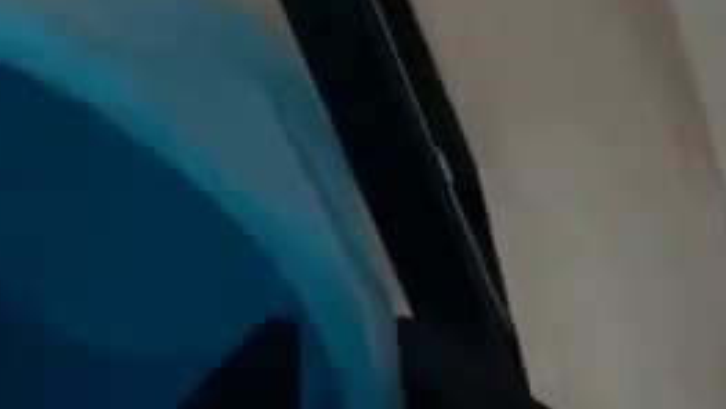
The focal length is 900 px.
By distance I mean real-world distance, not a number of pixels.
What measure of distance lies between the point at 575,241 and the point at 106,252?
0.635 feet

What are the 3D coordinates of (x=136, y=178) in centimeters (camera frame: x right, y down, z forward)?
(-4.1, -0.5, 15.7)

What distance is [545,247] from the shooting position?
1.030ft

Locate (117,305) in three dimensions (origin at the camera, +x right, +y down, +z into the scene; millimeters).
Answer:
(-46, 19, 162)

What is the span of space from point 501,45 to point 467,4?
0.017 meters

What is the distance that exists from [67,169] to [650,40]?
0.208 m

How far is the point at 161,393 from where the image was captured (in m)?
0.161

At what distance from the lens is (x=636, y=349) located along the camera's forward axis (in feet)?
1.055

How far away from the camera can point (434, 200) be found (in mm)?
126

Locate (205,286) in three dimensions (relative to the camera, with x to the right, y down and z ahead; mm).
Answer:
(-29, 15, 163)

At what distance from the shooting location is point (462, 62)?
30.0cm

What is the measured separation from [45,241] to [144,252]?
18 millimetres

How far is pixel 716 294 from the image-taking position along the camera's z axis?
1.041ft

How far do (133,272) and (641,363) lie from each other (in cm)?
21.7

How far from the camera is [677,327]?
0.320m

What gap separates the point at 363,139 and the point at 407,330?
0.107 feet

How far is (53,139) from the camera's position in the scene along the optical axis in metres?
0.154

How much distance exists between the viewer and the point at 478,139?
0.306 m
